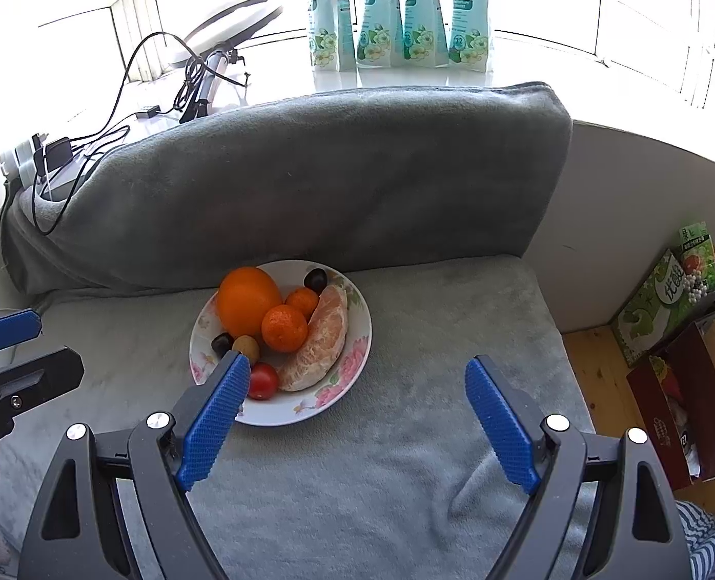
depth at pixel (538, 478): 0.057 meters
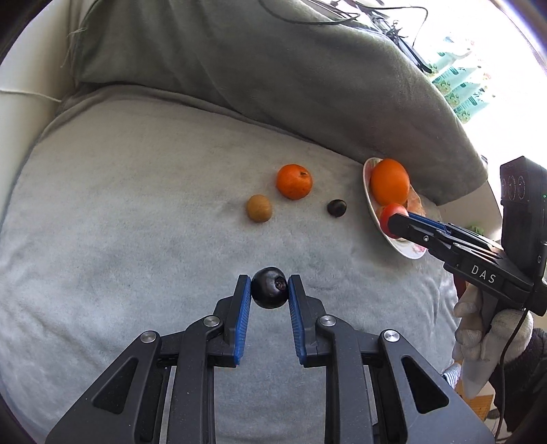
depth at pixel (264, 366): 0.159 meters
